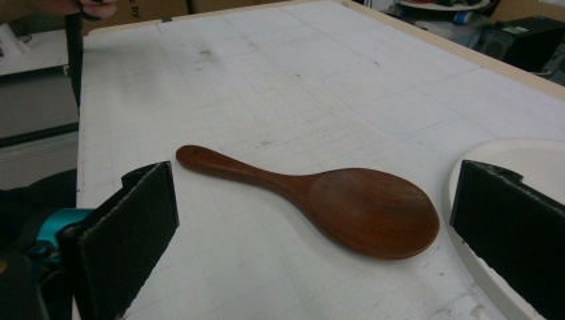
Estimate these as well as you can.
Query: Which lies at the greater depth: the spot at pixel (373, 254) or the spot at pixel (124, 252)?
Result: The spot at pixel (373, 254).
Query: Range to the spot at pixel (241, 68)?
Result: 39.2 centimetres.
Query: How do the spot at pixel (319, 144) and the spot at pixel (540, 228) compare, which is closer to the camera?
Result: The spot at pixel (540, 228).
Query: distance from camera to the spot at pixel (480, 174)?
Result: 8.0 centimetres.
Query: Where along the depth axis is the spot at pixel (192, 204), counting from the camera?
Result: 22.0 centimetres.
